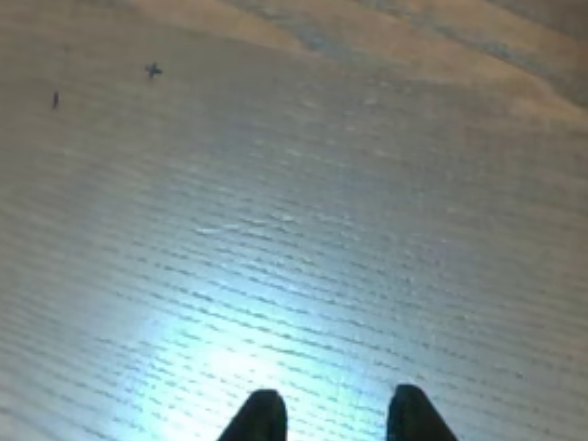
Tell me the distance from the viewpoint to the surface at column 290, row 225. In meters, please. Just the number.
Answer: 0.238
Tell me the distance from the viewpoint to the surface at column 171, row 35. In meters, please. Just the number.
Answer: 0.238
please estimate depth for the surface at column 506, row 100
In meters, please. Just the number.
Answer: 0.217
Work out how far the surface at column 191, row 355 is from the camera's viewpoint. In meters, please. Just the number.
Answer: 0.252
